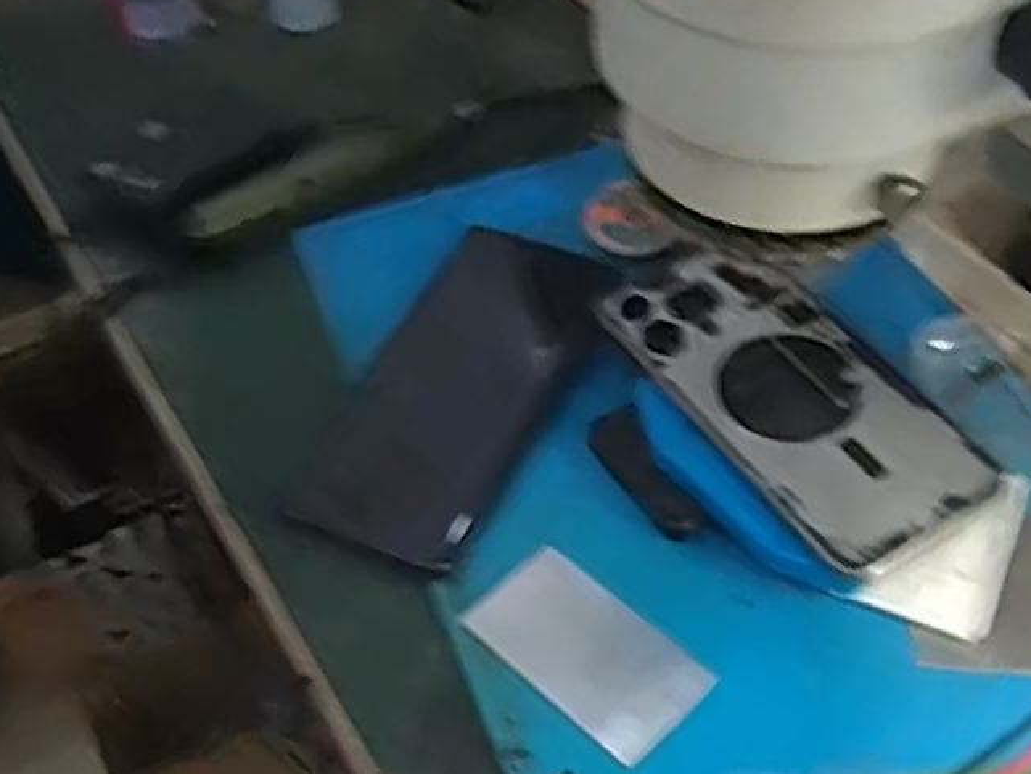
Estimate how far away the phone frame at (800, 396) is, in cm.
43.4
